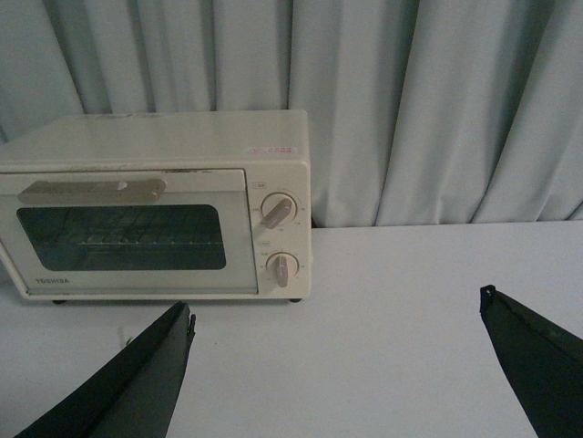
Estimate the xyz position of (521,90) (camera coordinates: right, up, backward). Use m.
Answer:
(0.322, 0.186, -0.503)

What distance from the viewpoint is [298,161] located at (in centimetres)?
34.5

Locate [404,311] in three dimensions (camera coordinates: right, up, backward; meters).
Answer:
(0.144, -0.112, -0.461)

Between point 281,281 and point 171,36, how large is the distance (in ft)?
1.104

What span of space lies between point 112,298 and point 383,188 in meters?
0.420

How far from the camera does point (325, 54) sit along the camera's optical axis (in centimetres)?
46.3

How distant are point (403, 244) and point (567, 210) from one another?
307 millimetres

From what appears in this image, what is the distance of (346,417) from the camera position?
0.344 metres

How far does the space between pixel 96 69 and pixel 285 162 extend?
13.37 inches

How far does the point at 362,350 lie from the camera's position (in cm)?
40.9

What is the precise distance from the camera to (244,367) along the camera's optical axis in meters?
0.392

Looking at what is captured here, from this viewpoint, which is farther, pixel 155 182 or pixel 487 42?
pixel 487 42

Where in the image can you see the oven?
(156, 205)

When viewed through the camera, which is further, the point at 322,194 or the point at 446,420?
the point at 322,194

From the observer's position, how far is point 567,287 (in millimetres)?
493

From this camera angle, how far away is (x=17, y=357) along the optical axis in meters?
0.405

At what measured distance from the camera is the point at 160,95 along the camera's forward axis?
502 millimetres

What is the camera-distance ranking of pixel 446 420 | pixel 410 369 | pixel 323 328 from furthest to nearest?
pixel 323 328 > pixel 410 369 > pixel 446 420
